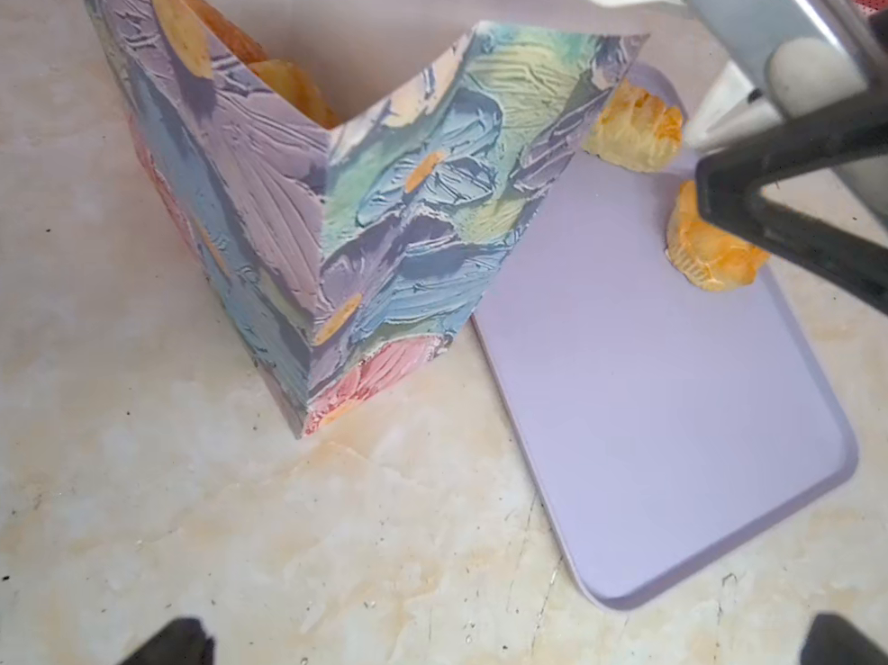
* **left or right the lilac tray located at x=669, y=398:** Right.
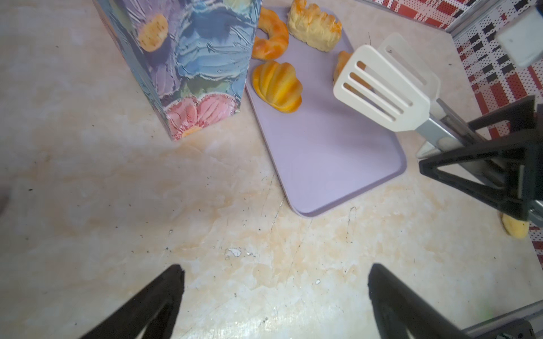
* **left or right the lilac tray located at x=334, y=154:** Right.
